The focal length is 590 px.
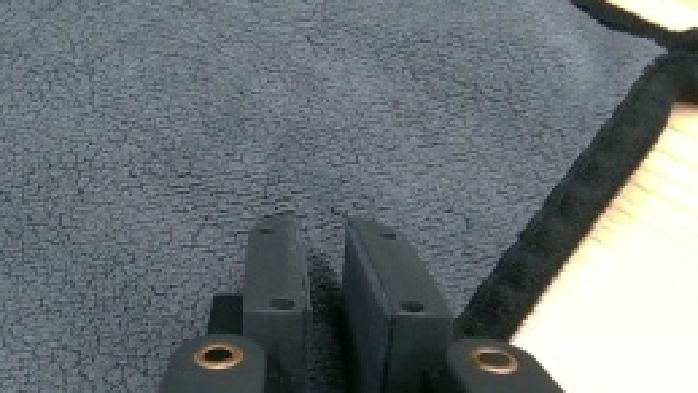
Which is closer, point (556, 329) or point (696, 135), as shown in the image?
point (556, 329)

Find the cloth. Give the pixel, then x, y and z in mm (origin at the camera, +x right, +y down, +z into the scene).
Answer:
(39, 127), at (-67, -15, 122)

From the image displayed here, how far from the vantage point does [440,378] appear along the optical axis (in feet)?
0.227

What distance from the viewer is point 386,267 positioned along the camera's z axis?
3.30 inches

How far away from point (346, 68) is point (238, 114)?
0.030m

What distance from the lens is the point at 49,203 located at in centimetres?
10.7

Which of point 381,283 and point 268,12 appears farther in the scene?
point 268,12

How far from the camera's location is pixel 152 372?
9.0 centimetres

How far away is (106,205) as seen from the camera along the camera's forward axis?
0.353 feet

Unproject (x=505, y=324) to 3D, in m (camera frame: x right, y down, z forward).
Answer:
(0.026, 0.021, 0.100)

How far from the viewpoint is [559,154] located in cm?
12.5

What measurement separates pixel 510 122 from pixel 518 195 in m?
0.021

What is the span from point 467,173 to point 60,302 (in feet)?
0.263

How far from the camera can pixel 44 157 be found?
0.115 m

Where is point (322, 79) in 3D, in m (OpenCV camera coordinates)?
(-0.007, -0.027, 0.139)

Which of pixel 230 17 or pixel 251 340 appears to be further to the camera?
pixel 230 17

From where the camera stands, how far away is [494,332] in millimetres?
99

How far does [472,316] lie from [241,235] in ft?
0.141
